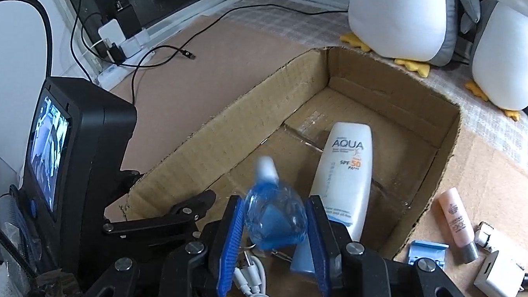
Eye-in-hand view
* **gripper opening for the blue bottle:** 2.7 centimeters
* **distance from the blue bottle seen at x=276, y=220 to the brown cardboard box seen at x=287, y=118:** 16.7 centimeters
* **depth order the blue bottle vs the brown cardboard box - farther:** the brown cardboard box
